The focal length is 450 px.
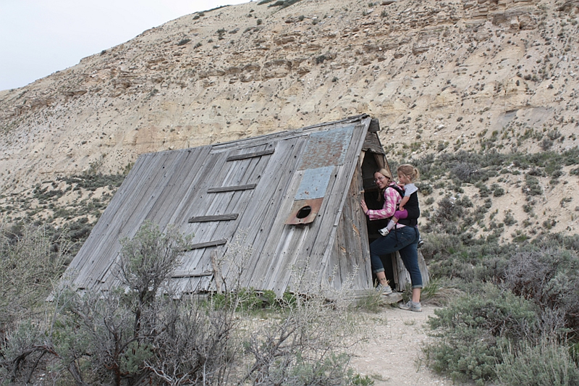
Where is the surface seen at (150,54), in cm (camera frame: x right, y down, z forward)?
(-1080, -1078, 3519)

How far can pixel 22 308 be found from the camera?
4.49 m

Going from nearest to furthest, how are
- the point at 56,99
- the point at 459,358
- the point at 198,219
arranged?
the point at 459,358
the point at 198,219
the point at 56,99

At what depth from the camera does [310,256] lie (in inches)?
223

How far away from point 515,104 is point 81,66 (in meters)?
37.8

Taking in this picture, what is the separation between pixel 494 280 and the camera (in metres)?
5.92

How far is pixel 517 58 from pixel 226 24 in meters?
26.3

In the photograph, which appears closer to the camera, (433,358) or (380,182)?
(433,358)

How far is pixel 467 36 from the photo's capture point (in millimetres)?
23812

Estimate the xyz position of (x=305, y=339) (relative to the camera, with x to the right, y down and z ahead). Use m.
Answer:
(0.11, 1.02, 3.16)

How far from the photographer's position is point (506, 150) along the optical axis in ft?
57.9

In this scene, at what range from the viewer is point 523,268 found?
5074mm

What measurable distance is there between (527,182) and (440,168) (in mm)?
3831

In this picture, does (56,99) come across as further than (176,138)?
Yes

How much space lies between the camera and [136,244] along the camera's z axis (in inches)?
128

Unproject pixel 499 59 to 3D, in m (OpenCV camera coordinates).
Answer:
(10.21, -6.50, 21.92)

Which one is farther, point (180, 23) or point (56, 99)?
point (180, 23)

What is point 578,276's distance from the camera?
4676 mm

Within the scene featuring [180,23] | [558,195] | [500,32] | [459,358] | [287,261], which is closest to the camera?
[459,358]

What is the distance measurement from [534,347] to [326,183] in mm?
3252

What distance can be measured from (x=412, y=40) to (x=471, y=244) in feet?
54.6

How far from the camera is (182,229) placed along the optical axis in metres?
7.10

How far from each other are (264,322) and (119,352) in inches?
78.0
